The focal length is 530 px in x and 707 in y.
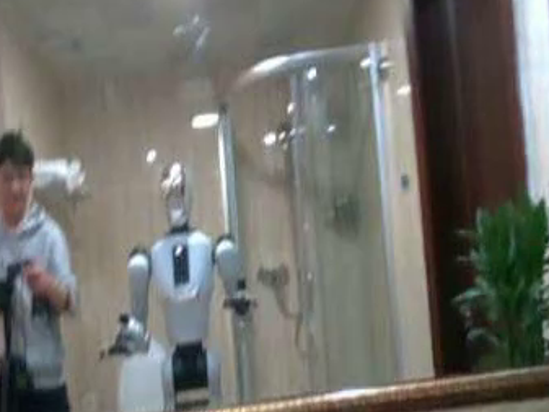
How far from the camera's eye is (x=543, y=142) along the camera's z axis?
1201mm

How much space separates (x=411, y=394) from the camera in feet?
2.986

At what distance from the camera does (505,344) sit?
41.12 inches

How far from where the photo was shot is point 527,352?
1.021 meters
